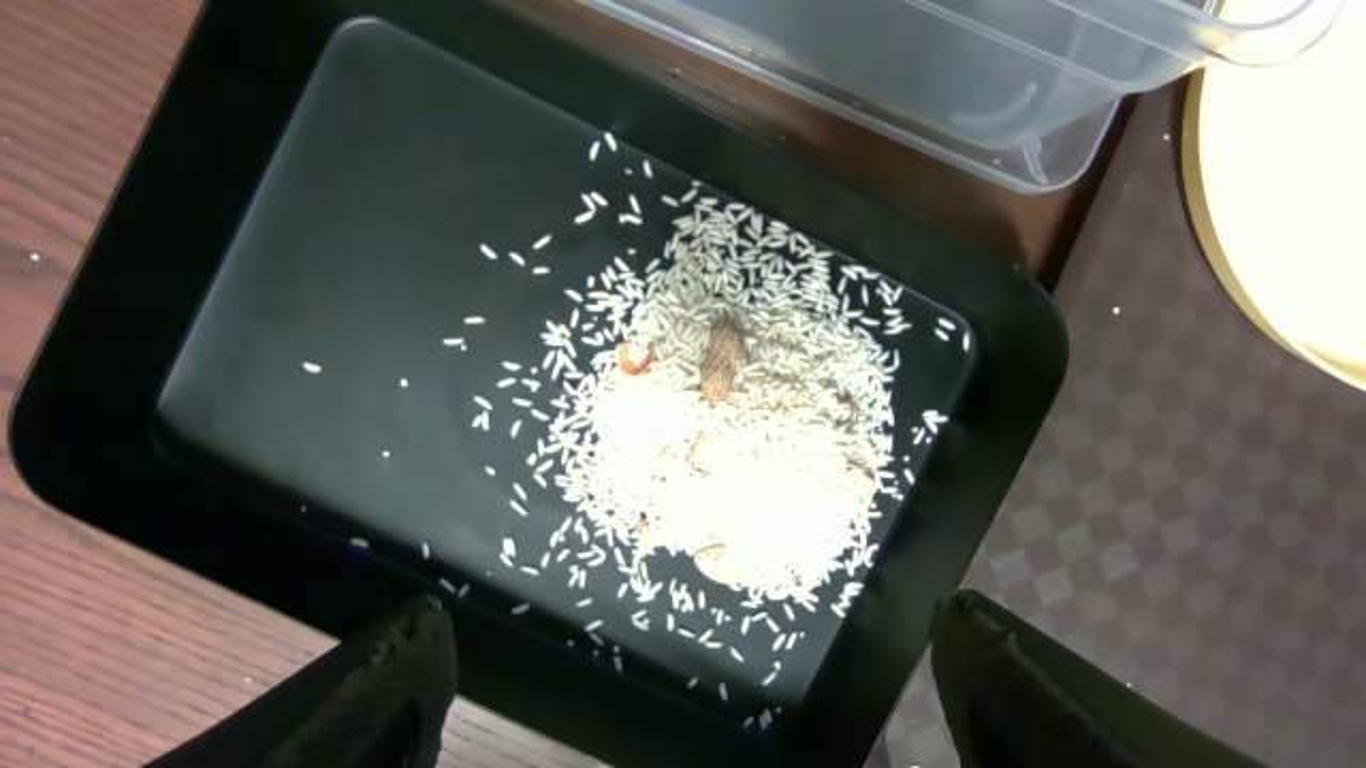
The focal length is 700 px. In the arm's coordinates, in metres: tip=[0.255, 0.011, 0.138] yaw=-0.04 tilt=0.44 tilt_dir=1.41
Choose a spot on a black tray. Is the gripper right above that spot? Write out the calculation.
Black tray: pixel (419, 139)
Spot straight below the gripper: (660, 474)
Offset right in the picture ≈ -0.083 m
Offset up in the picture ≈ 0.113 m
Picture right, in the arm's axes = (cos(yaw), sin(yaw)) = (cos(-0.04), sin(-0.04)) = (0.999, -0.040)
Picture up, in the arm's axes = (-sin(yaw), cos(yaw)) = (0.040, 0.999)
Move = offset right · picture right + offset up · picture up = -0.083 · (0.999, -0.040) + 0.113 · (0.040, 0.999) = (-0.078, 0.116) m
New position = tip + move = (0.255, 0.011) + (-0.078, 0.116) = (0.177, 0.127) m
Length of the move = √((-0.078)² + 0.116²) = 0.140 m
Lined up (within 0.02 m)? 0.140 ≥ 0.02, so no
